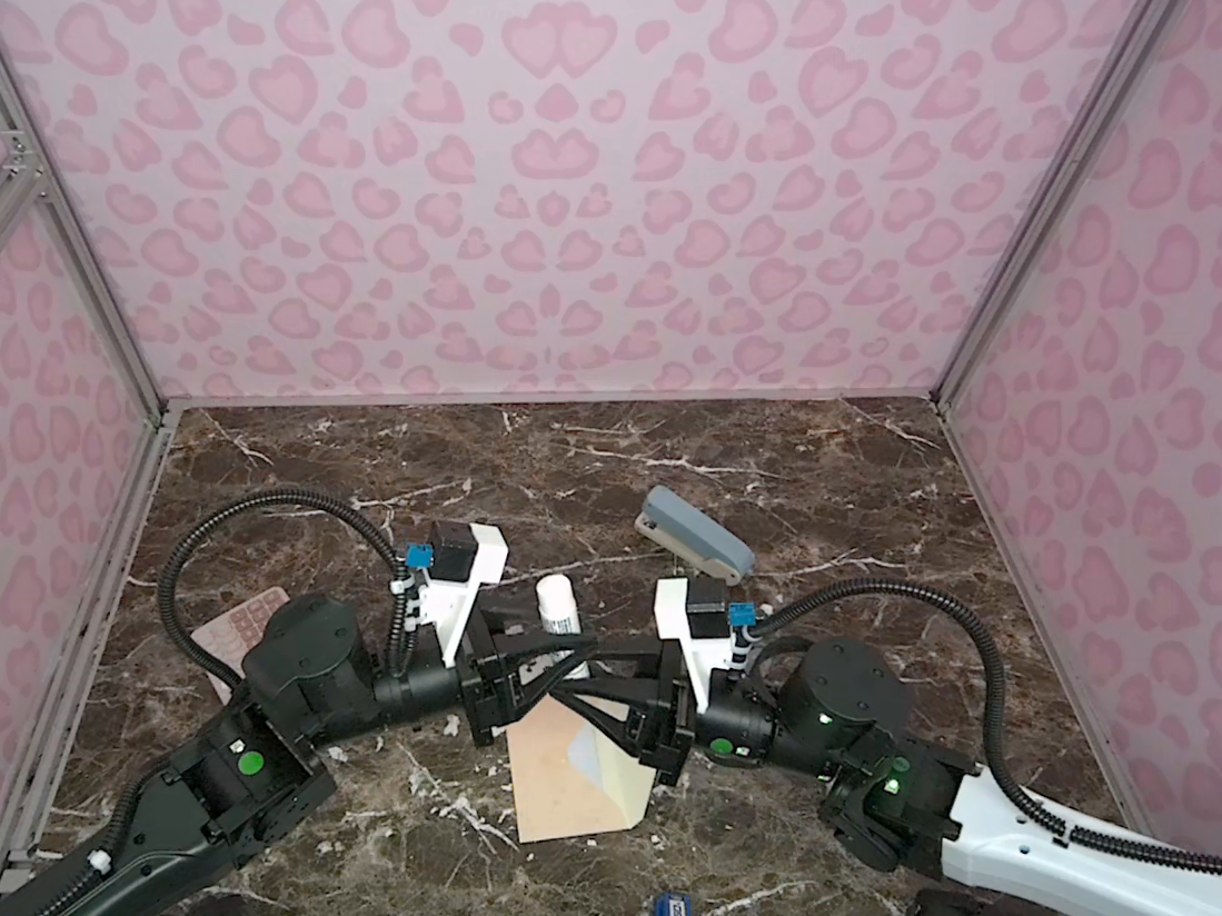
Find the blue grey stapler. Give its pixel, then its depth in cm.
(666, 518), 103.2 cm
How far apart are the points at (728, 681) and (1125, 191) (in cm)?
76.6
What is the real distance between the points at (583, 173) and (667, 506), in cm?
41.7
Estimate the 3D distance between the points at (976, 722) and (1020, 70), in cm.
71.4
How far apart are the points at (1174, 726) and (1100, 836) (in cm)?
51.3
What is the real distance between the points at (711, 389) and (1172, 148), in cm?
59.4
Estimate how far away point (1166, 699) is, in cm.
88.3
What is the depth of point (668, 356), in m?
1.218
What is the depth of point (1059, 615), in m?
1.044
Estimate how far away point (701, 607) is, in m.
0.532
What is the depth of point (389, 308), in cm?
114.8
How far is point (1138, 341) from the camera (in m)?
0.909
